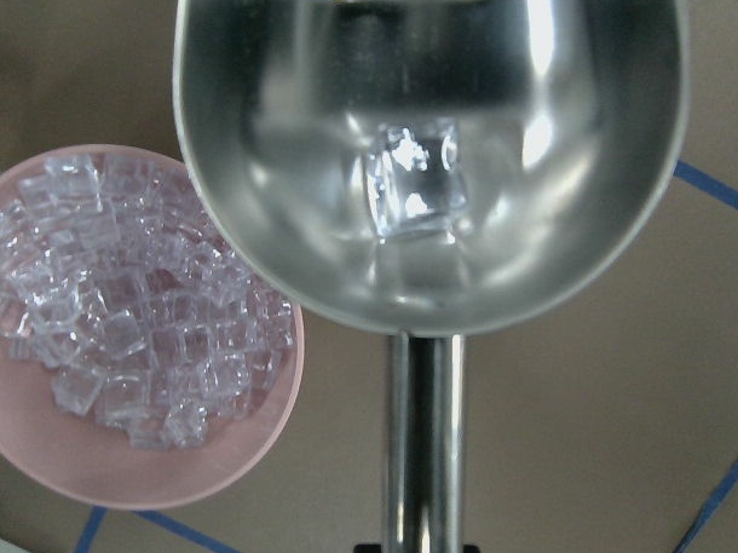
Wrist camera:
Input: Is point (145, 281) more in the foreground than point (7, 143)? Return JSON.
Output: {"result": true}
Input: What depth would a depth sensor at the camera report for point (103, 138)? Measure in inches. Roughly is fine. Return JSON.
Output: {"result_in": 14}
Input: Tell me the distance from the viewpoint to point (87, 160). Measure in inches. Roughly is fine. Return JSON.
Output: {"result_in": 11}
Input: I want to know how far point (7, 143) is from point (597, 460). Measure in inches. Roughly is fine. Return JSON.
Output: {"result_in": 18}
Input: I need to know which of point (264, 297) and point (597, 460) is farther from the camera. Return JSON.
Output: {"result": "point (597, 460)"}
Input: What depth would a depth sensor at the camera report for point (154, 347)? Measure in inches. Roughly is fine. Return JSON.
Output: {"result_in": 13}
